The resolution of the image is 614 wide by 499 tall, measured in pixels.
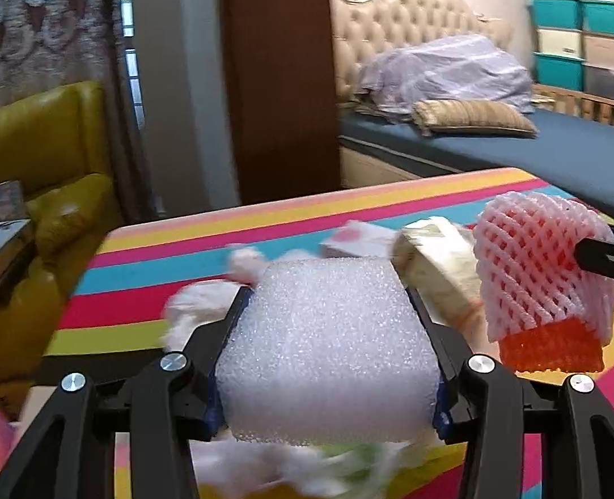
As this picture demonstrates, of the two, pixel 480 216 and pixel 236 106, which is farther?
pixel 236 106

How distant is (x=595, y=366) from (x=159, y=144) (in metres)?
1.627

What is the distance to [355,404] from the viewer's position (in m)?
0.080

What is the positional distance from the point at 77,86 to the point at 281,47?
112.1 centimetres

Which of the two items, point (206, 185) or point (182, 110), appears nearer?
point (182, 110)

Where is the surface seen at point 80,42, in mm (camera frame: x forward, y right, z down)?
(1199, -1123, -941)

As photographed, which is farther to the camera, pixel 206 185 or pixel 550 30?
pixel 550 30

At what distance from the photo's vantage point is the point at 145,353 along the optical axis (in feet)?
0.989

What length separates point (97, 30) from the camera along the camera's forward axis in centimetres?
119.2

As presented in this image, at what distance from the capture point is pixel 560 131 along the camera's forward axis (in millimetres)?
1409

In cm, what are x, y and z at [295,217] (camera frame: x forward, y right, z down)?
(52.1, -1.8, -4.8)

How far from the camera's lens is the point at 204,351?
90 millimetres

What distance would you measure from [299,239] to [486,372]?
0.396m

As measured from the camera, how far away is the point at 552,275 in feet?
0.488

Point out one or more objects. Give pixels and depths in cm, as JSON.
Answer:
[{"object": "bed", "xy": [525, 147], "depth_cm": 116.3}, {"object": "cream packet", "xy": [440, 272], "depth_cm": 27.0}, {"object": "white foam block", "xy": [326, 346], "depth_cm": 9.3}, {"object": "yellow armchair", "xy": [37, 187], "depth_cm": 112.6}]

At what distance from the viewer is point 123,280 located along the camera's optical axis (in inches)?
16.18

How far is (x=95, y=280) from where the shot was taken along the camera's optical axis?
41.4 centimetres

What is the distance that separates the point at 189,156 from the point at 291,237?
4.021 ft
